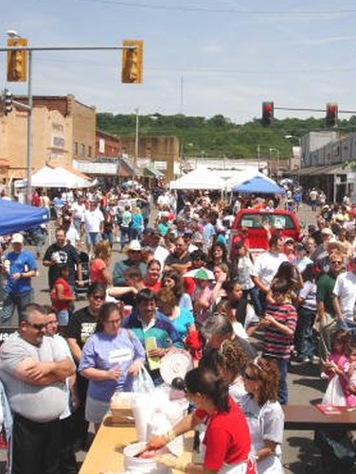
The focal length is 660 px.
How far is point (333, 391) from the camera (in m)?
6.357
